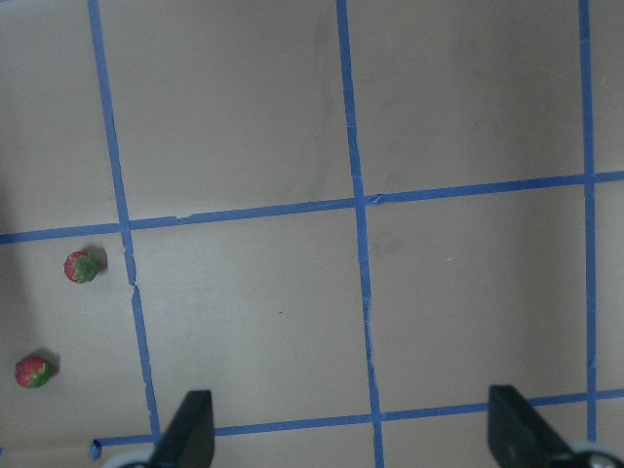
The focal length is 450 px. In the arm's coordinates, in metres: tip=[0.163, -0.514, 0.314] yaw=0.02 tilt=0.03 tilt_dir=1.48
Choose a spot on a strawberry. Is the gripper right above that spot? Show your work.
Strawberry: pixel (81, 263)
Going straight down, the gripper lands at: (327, 269)
Gap right in the image ≈ -0.244 m
Gap up in the image ≈ 0.017 m
Image right, in the arm's axes = (cos(yaw), sin(yaw)) = (cos(0.02), sin(0.02)) = (1.000, 0.020)
Image up, in the arm's axes = (-sin(yaw), cos(yaw)) = (-0.020, 1.000)
Move = gap right × image right + gap up × image up = -0.244 × (1.000, 0.020) + 0.017 × (-0.020, 1.000) = (-0.244, 0.012) m
New position = tip + move = (0.163, -0.514) + (-0.244, 0.012) = (-0.081, -0.502) m
Distance to move = √((-0.244)² + 0.012²) = 0.244 m
Lined up (within 0.02 m)? 0.244 ≥ 0.02, so no
